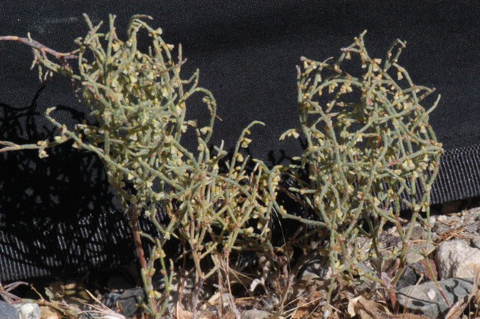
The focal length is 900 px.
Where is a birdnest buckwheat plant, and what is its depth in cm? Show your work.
Pixel: (364, 158)
Edge pixels: (362, 33), (365, 276)
Size in pixels = √((365 − 362)² + (276 − 33)²) = 243 px
True size ≈ 16.0 cm
Distance from the camera = focal length × true size / size in pixels = 900 × 16.0 / 243 = 59.3 cm
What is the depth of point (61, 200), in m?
0.707
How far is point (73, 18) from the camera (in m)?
0.742
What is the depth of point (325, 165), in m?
0.588
